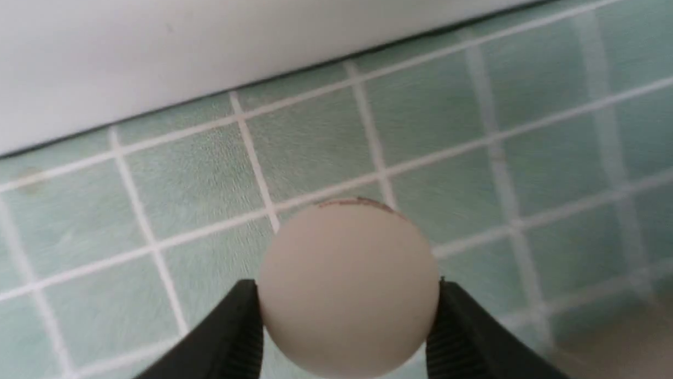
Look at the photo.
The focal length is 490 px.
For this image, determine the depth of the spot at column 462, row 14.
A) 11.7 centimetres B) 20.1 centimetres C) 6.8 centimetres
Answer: B
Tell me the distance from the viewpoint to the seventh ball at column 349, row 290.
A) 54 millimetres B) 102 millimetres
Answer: B
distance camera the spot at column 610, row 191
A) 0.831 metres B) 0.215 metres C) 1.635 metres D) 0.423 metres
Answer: B
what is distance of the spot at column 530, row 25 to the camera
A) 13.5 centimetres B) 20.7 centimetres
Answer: B
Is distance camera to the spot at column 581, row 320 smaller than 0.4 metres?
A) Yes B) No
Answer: A
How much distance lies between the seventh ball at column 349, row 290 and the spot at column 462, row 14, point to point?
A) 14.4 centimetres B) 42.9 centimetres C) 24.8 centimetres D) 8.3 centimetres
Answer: A
